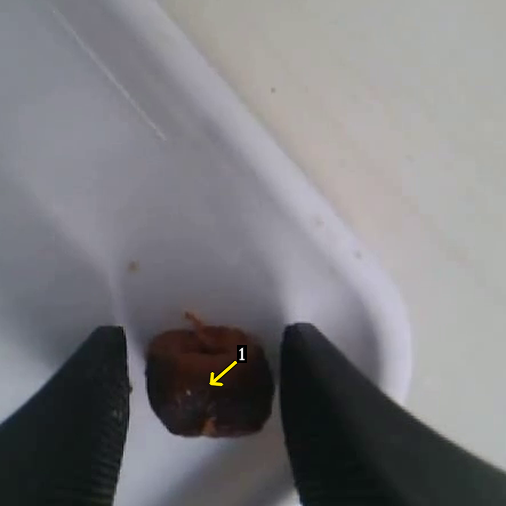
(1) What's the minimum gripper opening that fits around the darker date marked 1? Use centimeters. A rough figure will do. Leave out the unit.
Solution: 3
